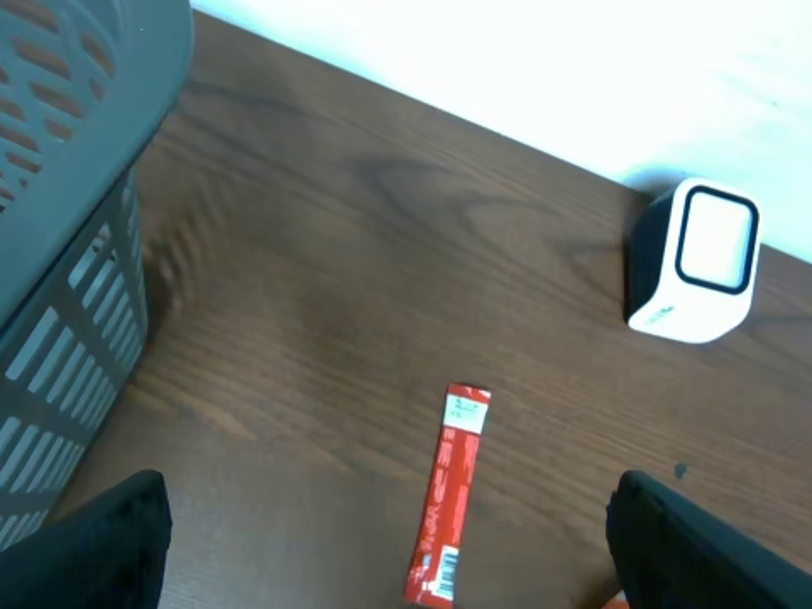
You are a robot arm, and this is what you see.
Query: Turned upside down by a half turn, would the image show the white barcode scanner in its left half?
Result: yes
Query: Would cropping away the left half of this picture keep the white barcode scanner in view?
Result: yes
